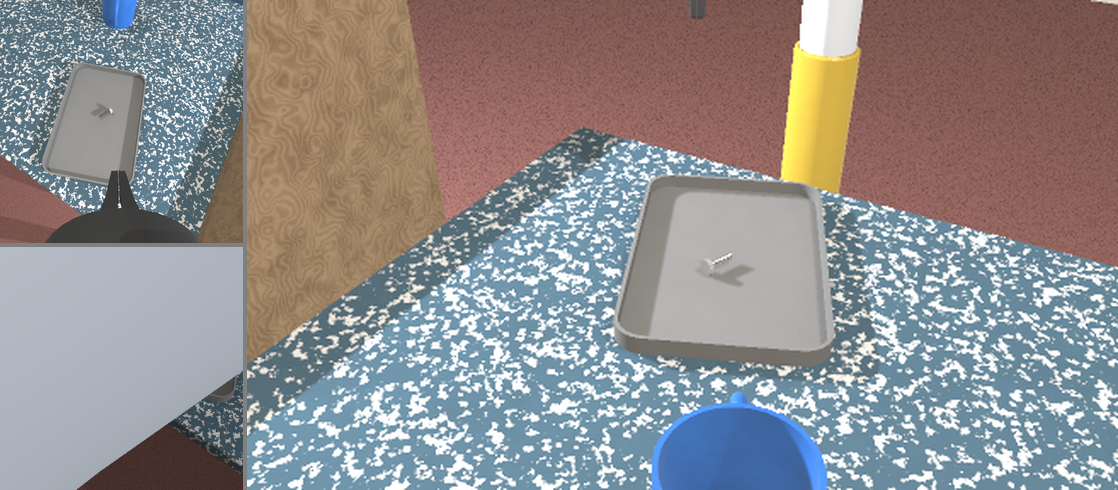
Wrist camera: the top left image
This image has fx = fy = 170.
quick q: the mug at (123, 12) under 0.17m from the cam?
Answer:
no
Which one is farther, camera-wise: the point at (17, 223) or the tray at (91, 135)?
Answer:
the point at (17, 223)
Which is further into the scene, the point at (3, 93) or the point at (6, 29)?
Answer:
the point at (6, 29)
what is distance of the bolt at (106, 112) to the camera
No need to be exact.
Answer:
0.34m
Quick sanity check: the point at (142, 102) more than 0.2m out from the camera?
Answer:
yes
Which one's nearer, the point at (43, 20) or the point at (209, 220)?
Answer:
the point at (43, 20)
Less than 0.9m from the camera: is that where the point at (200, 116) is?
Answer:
yes
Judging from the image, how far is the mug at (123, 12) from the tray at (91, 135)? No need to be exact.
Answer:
0.31m
